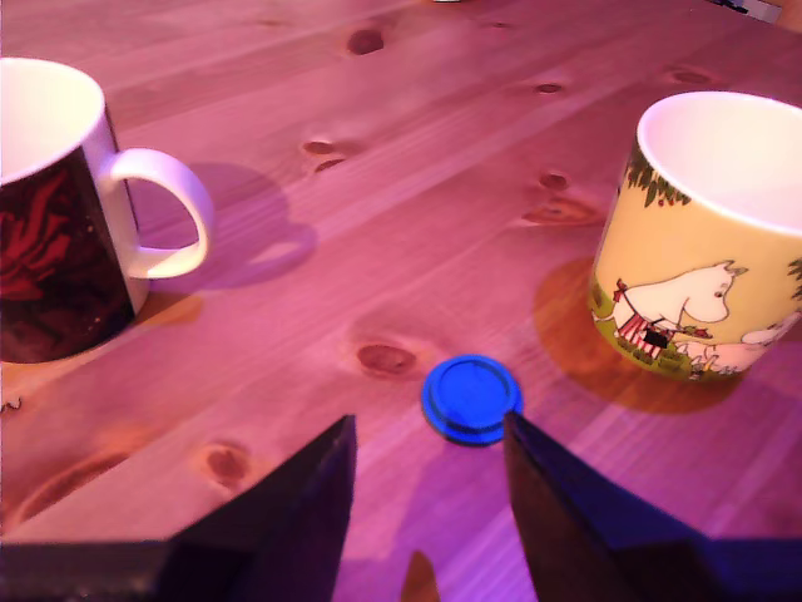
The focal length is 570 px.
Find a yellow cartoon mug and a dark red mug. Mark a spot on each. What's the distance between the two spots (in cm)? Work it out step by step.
Yellow cartoon mug: pixel (707, 240), depth ≈ 17.1 cm
Dark red mug: pixel (55, 213), depth ≈ 16.9 cm
Gap across the image ≈ 19.3 cm
Depth gap = 17.1 - 16.9 = 0.2 cm
Distance = √(gap across the image² + depth gap²) = √(19.3² + 0.2²) = 19.3 cm
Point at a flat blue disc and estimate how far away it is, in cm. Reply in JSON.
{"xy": [471, 399], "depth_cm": 20.0}
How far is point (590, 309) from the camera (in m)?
0.239
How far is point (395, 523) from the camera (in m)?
0.175
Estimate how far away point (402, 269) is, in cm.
25.1
